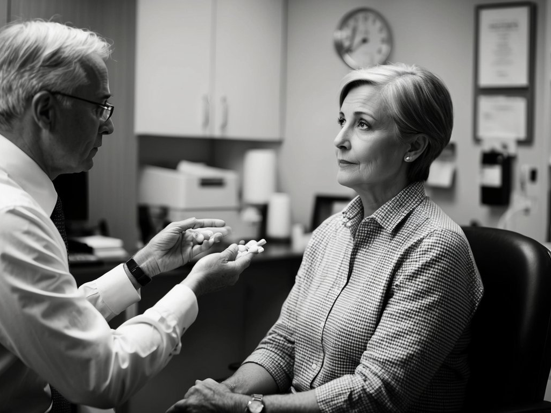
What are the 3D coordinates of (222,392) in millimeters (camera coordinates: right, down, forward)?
(-113, 397, 1454)

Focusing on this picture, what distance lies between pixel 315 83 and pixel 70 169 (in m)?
2.80

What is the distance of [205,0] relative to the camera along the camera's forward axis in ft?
11.5

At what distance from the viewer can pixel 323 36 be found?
394 centimetres

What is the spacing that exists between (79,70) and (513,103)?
104 inches

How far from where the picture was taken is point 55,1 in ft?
9.38

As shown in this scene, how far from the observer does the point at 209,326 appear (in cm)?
356

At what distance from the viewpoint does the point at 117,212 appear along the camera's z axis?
3.24 meters

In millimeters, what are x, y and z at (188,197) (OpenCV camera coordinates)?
(-443, -48, 3451)

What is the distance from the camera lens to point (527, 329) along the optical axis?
1.54 meters

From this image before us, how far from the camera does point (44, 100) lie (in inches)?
47.7

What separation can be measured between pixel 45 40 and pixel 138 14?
2082 mm

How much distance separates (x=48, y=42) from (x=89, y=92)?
114mm

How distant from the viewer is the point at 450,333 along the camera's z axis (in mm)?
1465

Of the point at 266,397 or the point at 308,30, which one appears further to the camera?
the point at 308,30

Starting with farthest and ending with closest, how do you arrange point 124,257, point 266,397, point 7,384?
1. point 124,257
2. point 266,397
3. point 7,384

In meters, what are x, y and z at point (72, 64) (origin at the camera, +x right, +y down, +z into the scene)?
(-0.37, -0.26, 1.24)

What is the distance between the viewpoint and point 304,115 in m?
4.02

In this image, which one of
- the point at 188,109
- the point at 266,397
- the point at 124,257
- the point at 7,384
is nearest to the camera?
the point at 7,384

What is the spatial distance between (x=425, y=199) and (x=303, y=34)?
2554mm

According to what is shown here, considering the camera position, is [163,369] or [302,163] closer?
[163,369]

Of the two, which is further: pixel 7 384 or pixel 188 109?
pixel 188 109

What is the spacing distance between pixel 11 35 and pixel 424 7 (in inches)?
112
